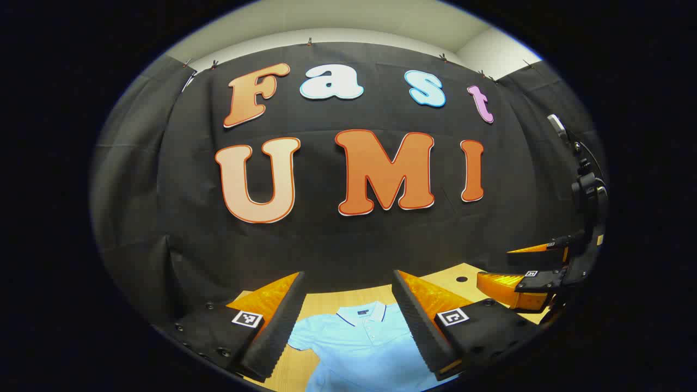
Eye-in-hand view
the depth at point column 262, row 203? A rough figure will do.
The camera is 22 inches from point column 262, row 203.
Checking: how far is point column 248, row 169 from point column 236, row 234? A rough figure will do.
About 11 inches apart.
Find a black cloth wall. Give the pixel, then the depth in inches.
column 348, row 239, 24 inches
